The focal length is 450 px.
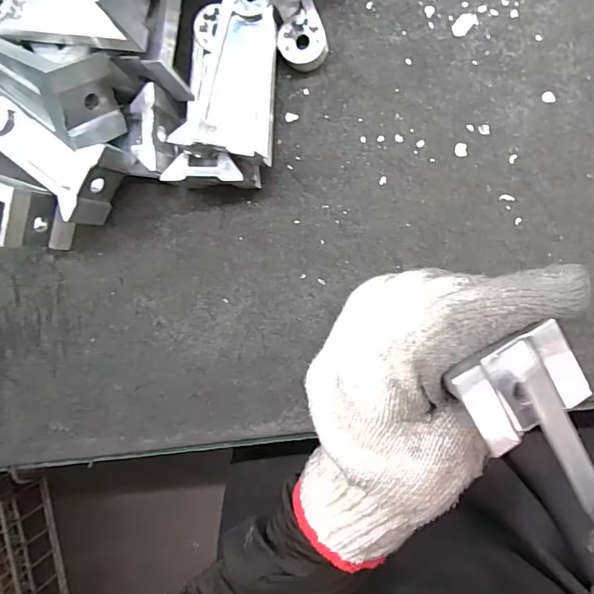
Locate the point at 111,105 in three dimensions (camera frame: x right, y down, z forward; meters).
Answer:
(-0.099, -0.103, 0.252)

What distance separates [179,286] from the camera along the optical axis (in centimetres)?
27.5

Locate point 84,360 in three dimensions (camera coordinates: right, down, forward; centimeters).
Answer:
(-13.1, 4.0, 29.0)

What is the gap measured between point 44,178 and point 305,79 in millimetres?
158

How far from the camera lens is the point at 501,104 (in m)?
0.230

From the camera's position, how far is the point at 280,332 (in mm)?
264

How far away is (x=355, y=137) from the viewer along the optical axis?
0.808 ft

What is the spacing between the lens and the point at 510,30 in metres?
0.225

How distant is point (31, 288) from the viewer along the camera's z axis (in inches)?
11.57

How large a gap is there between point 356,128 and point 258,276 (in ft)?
0.324

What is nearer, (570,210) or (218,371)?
(570,210)

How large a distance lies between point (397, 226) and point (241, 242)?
0.090m

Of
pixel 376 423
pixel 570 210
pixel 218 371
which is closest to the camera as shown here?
pixel 376 423

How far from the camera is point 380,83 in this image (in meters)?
0.241

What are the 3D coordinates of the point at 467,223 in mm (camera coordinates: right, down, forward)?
(92, -40, 238)

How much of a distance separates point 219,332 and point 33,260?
0.125m

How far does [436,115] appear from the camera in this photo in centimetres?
23.7

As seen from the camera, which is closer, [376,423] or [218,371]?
[376,423]

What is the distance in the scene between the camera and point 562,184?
22.7cm

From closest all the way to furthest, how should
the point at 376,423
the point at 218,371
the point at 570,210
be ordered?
the point at 376,423 < the point at 570,210 < the point at 218,371

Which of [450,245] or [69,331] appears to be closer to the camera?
[450,245]

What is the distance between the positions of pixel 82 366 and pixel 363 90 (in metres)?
0.235

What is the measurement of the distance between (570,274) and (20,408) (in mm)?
324
